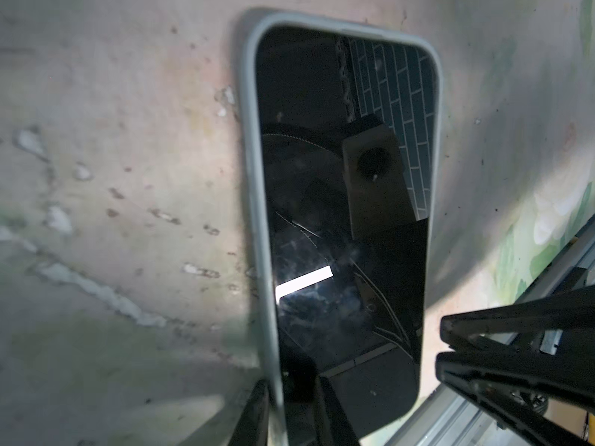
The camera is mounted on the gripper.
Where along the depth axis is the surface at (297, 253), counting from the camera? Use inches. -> 3.4 inches
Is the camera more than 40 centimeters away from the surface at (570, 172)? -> No
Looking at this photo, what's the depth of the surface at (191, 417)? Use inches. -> 3.1 inches
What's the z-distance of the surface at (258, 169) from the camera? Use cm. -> 7.9 centimeters
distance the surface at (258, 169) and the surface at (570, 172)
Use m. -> 0.310 meters
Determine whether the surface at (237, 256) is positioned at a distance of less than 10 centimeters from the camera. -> Yes
